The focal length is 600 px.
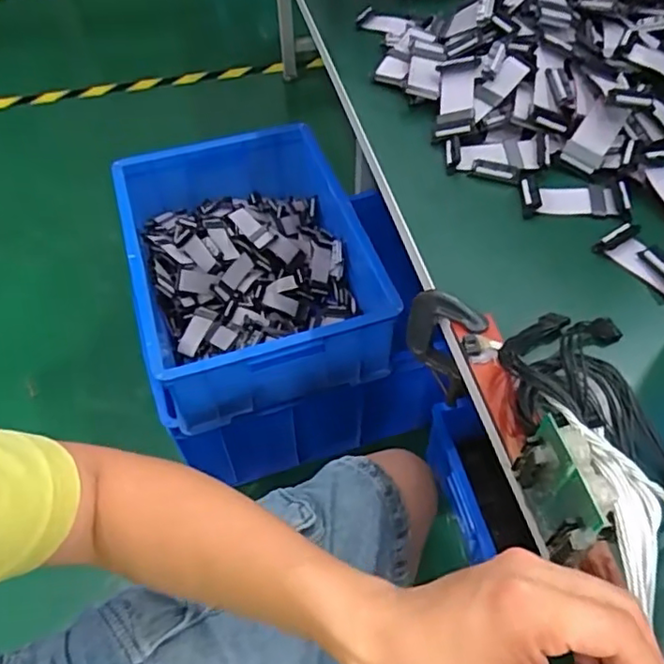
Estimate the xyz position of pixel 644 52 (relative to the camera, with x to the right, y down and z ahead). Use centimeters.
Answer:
(32.0, -28.5, 61.5)

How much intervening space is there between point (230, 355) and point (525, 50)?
1.608 feet

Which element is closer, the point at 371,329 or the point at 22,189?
the point at 371,329

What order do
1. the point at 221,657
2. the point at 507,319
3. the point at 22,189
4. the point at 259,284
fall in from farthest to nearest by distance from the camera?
the point at 22,189
the point at 259,284
the point at 507,319
the point at 221,657

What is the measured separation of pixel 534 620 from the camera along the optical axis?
0.861 ft

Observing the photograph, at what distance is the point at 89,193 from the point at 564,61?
1.284 metres

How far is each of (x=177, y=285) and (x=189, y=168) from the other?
0.803ft

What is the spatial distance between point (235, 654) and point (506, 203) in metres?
0.436

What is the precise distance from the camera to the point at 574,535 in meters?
0.301

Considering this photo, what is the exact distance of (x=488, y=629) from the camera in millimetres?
268

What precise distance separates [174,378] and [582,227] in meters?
0.525

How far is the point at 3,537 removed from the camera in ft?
1.061

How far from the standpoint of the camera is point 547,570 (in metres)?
0.287

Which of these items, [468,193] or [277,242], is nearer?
[468,193]

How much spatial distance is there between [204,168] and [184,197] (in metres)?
0.076

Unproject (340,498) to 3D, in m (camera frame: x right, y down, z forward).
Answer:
(0.009, 0.162, 0.587)

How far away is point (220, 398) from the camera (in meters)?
0.877

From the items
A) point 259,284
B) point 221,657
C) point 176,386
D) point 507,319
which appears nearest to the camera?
point 221,657

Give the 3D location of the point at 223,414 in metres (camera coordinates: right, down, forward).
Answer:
(-0.168, 0.127, 0.933)

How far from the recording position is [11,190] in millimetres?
1686

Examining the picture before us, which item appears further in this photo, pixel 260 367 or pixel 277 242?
pixel 277 242

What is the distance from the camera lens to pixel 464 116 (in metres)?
0.575

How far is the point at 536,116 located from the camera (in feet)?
1.805
